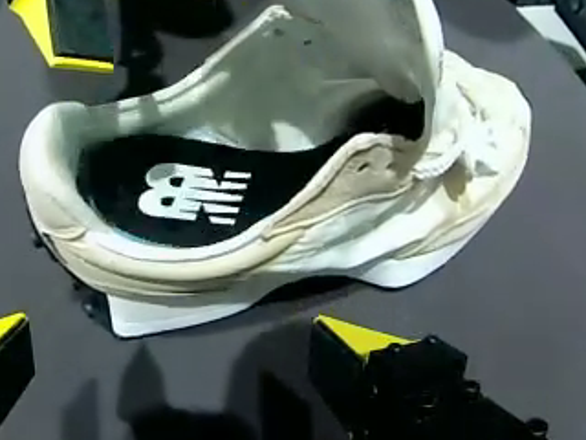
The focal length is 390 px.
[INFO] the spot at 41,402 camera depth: 16.6 cm
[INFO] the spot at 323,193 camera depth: 12.5 cm
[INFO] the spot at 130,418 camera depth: 17.2 cm
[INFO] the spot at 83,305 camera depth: 19.4 cm
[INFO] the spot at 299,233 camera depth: 13.5 cm
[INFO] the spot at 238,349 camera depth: 19.5 cm
